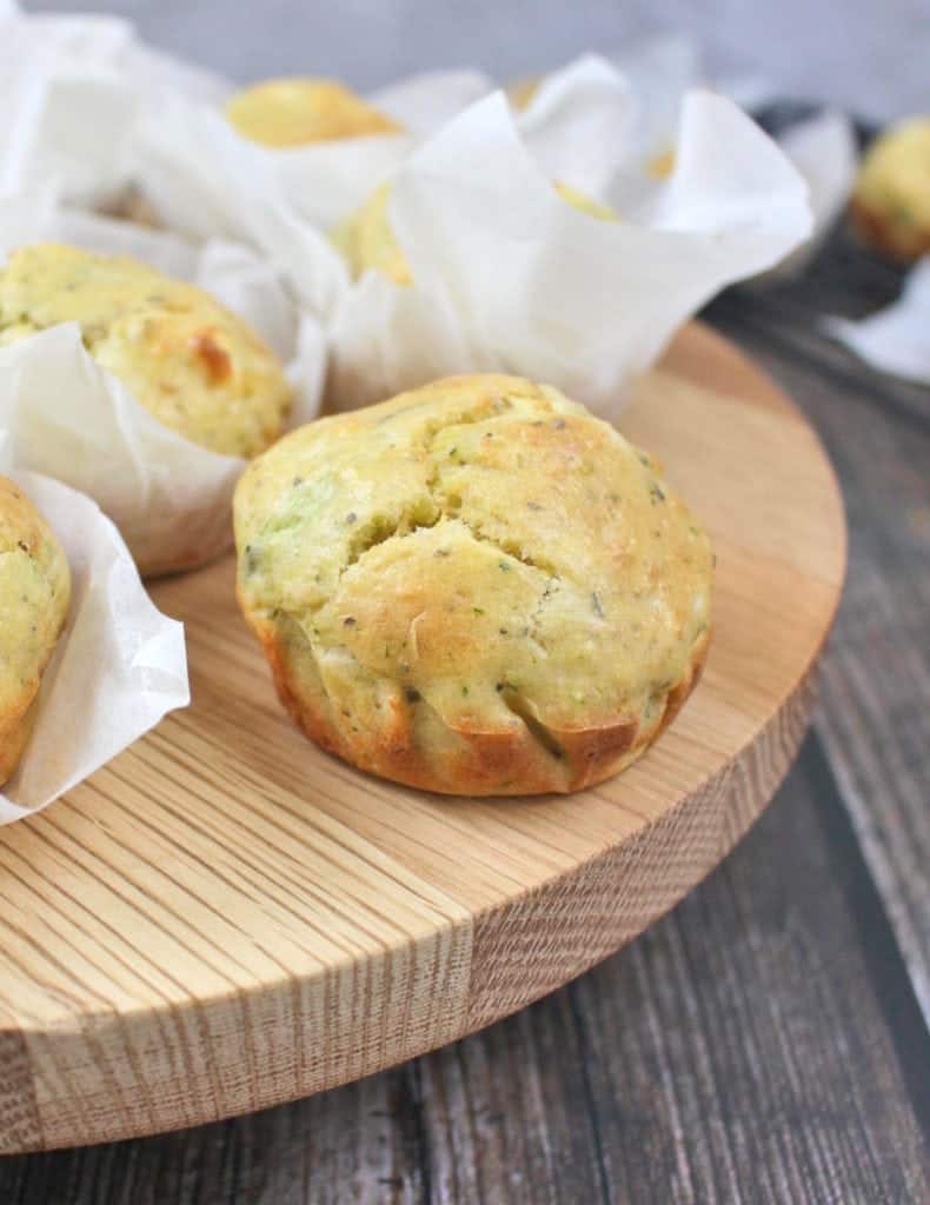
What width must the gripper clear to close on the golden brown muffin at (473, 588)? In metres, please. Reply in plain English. Best guess: 0.070m.
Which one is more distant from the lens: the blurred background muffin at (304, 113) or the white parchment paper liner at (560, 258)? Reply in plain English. The blurred background muffin, it's more distant.
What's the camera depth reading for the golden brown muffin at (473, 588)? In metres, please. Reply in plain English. It's 0.347m away.
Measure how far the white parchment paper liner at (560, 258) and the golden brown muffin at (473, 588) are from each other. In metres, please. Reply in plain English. The distance is about 0.092m.
